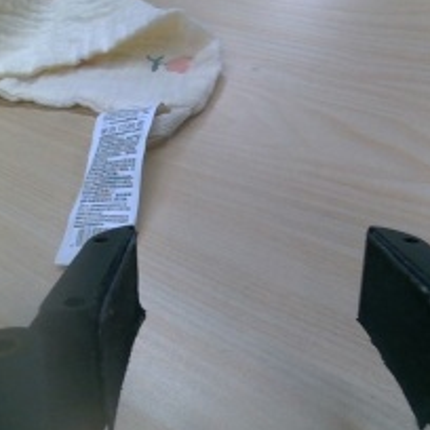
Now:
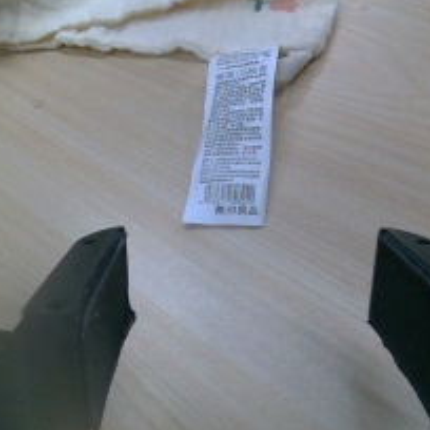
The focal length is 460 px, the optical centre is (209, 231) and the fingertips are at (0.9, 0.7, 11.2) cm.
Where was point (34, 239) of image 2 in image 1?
out of view
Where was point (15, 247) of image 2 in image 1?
out of view
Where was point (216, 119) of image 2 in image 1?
[95, 168]
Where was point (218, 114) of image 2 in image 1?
[97, 164]
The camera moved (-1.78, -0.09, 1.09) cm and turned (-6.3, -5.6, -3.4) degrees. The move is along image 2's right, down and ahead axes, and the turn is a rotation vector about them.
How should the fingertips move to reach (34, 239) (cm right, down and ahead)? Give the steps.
Same point in image 1: out of view, so can't triangulate
Depth by eye ≈ 16.9 cm
Right of the camera = (x - centre x) · depth / focal length = (34 - 209) · 16.9 / 460 = -6.4 cm
Down from the camera = (y - centre y) · depth / focal length = (239 - 231) · 16.9 / 460 = 0.3 cm
Offset = (right, down, depth) - fingertips = (-6.4, 0.3, 16.9) - (0.9, 0.7, 11.2) = (-7.3, -0.4, 5.7) cm
Is that point where the fingertips would close? no
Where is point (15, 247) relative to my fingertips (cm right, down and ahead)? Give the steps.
Same point in image 1: out of view, so can't triangulate
Depth by eye ≈ 16.9 cm
Right of the camera = (x - centre x) · depth / focal length = (15 - 209) · 16.9 / 460 = -7.1 cm
Down from the camera = (y - centre y) · depth / focal length = (247 - 231) · 16.9 / 460 = 0.6 cm
Offset = (right, down, depth) - fingertips = (-7.1, 0.6, 16.9) - (0.9, 0.7, 11.2) = (-8.0, -0.1, 5.7) cm
Is that point where the fingertips would close? no
